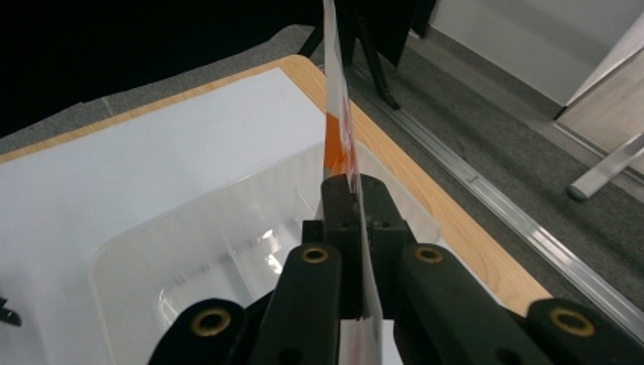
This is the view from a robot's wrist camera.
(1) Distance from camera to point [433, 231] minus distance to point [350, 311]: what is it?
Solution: Roughly 182 mm farther from the camera.
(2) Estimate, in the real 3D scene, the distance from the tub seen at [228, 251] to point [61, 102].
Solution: Close to 1146 mm.
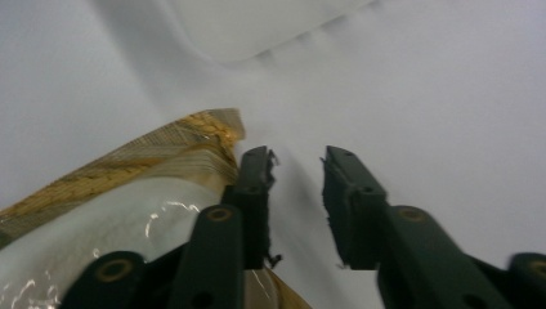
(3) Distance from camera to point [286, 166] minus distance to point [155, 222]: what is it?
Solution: Roughly 34 mm farther from the camera.
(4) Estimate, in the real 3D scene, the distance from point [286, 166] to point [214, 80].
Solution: Close to 56 mm.
